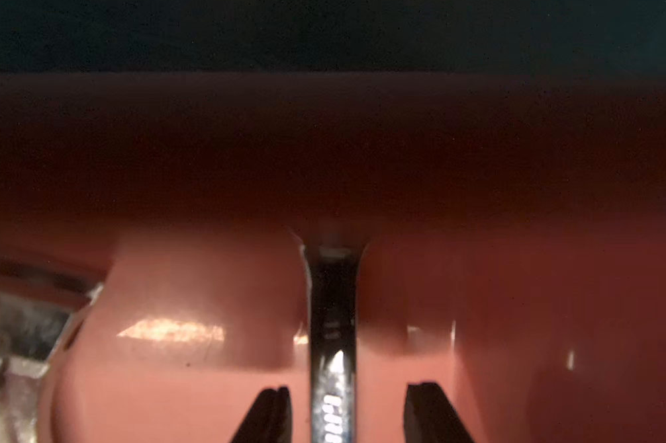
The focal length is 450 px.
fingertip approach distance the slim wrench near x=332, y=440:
6 millimetres
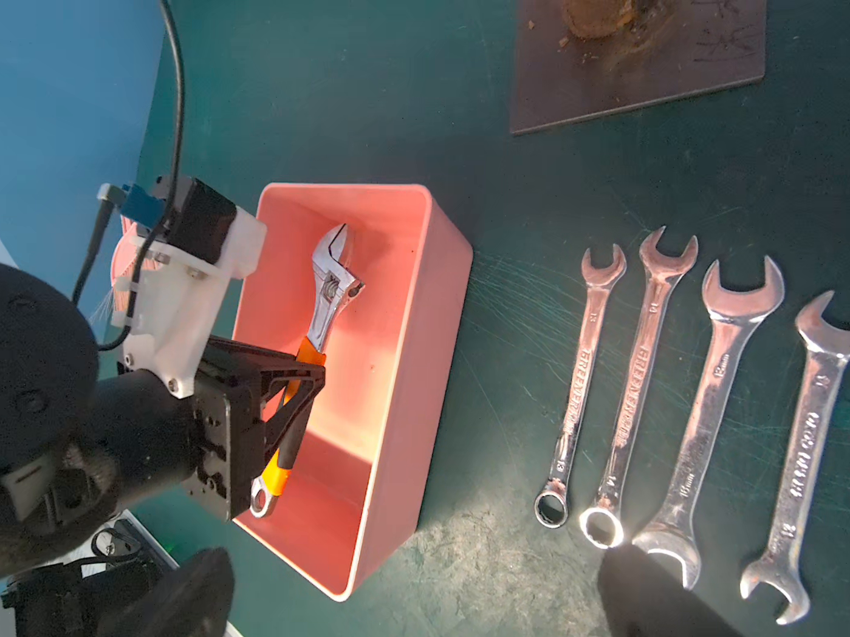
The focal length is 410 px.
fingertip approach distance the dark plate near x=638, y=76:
240 millimetres
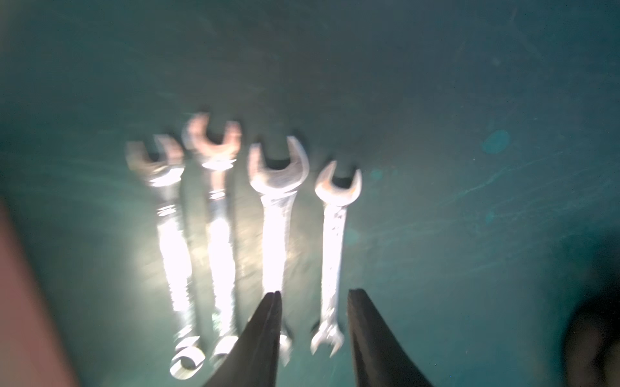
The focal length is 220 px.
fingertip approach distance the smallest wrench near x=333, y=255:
60 millimetres
